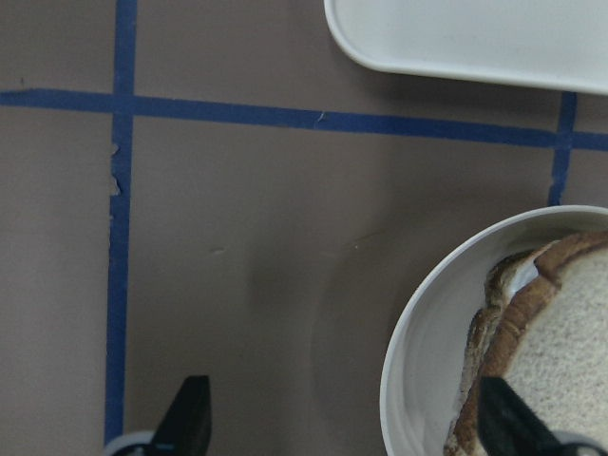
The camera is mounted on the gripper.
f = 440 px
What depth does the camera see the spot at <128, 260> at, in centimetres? It's roughly 23cm from the lens.
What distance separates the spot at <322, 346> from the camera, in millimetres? Estimated at 249mm.
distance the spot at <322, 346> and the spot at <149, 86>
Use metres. approx 0.17m
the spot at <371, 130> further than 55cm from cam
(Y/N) N
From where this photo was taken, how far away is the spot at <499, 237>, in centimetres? It's about 24cm away.
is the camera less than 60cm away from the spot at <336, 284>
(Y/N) Y
